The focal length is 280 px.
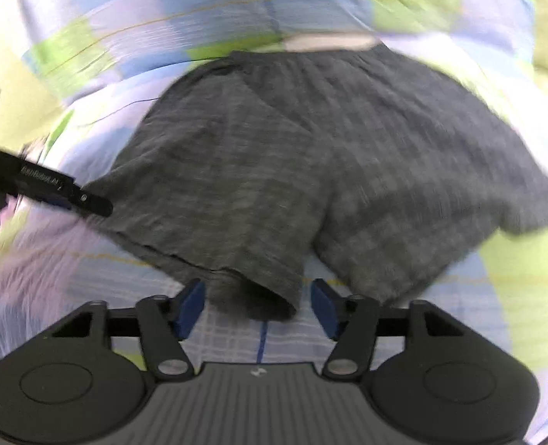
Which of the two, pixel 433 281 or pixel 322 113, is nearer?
pixel 433 281

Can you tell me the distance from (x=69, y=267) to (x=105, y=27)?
1.449ft

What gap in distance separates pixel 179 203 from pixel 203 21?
1.167ft

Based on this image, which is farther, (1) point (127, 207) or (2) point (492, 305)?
(1) point (127, 207)

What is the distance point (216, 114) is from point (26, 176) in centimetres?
20.8

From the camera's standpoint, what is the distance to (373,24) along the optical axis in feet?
1.286

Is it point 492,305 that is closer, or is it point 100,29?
point 492,305

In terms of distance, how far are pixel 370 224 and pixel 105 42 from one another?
54.6cm

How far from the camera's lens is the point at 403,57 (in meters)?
0.323

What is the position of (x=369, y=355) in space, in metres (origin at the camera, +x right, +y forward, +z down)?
(0.023, 0.063, 0.032)

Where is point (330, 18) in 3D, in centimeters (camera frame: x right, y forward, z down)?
(9.8, 39.1, -33.7)

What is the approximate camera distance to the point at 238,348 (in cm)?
16.2

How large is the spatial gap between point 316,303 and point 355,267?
0.252ft

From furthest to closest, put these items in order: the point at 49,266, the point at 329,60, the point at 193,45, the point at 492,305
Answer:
the point at 193,45
the point at 329,60
the point at 49,266
the point at 492,305

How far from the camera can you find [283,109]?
290mm

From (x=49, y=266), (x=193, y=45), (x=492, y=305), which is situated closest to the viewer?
(x=492, y=305)

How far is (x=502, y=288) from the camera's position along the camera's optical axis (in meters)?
0.159

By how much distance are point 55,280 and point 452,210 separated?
345 millimetres

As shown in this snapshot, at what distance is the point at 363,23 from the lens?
0.393m

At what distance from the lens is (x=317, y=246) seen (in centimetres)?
20.0

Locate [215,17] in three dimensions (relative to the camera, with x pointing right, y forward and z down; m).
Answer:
(-0.093, 0.389, -0.339)

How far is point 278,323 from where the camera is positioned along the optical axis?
6.59 inches

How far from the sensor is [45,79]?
41.6cm
